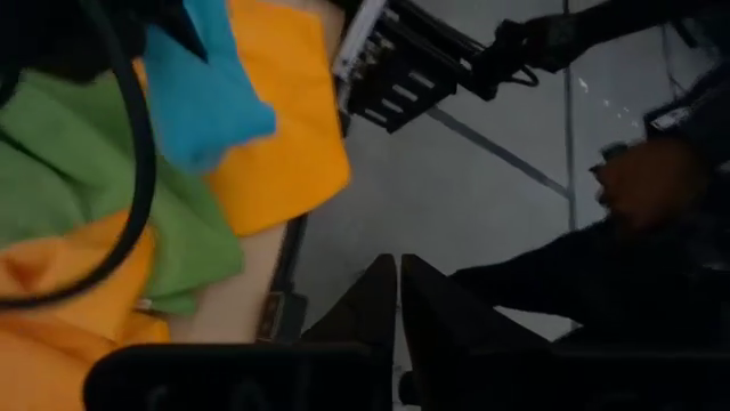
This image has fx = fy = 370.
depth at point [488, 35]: 2236 mm
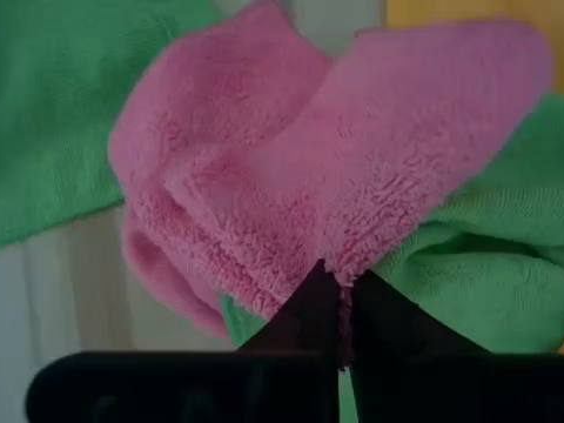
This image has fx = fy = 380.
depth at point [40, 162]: 212 mm
